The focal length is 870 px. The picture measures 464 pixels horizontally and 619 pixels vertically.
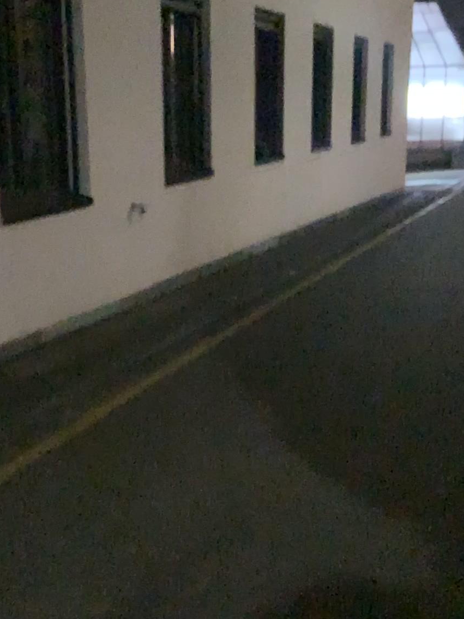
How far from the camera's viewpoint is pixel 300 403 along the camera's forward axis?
478 cm

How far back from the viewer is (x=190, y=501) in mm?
3589

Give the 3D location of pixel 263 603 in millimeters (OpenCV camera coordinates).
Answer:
(99, 932, 2806)

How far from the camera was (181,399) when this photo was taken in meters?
4.91

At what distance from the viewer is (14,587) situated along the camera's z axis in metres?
2.91

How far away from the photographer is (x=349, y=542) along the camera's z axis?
127 inches

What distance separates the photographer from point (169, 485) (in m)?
3.76

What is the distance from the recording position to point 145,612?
276 centimetres

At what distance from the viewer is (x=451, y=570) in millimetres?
3011

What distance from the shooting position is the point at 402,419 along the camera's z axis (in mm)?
4448

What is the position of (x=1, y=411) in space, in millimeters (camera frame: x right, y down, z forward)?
(-1224, 542, 4609)
